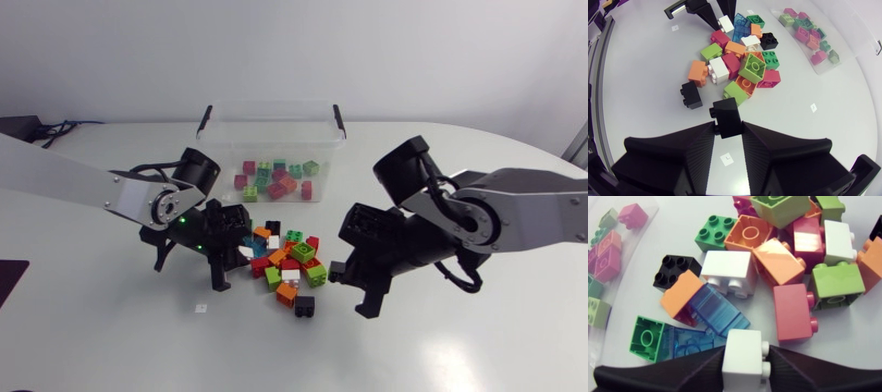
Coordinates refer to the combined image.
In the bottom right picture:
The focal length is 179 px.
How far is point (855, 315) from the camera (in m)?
0.117
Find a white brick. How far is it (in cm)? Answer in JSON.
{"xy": [742, 366], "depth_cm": 8.7}
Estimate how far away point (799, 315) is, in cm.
9.5
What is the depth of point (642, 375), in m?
0.042
